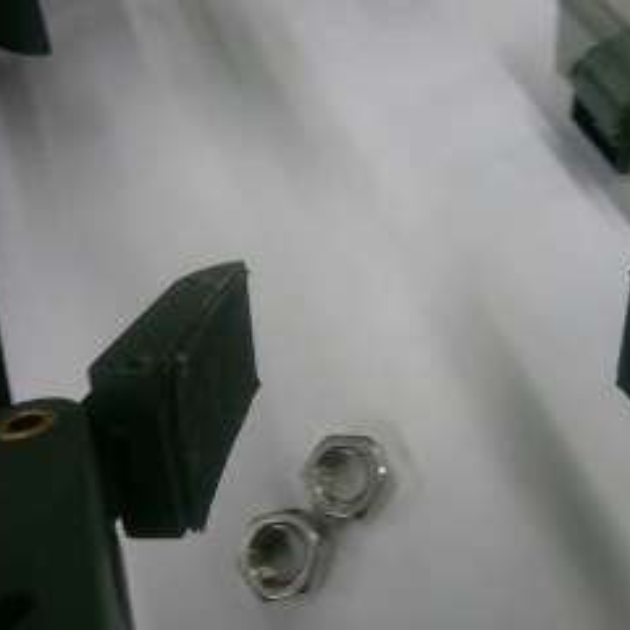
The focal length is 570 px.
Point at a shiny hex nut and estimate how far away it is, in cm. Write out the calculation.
Location: (284, 549)
Edge pixels: (240, 555), (329, 555)
Size in pixels = 329 - 240 = 89 px
Real size ≈ 2.3 cm
Depth = focal length × real size / size in pixels = 570 × 2.3 / 89 = 14.7 cm
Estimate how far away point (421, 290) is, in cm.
17.4
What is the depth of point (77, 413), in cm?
7.0
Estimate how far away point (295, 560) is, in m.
0.150
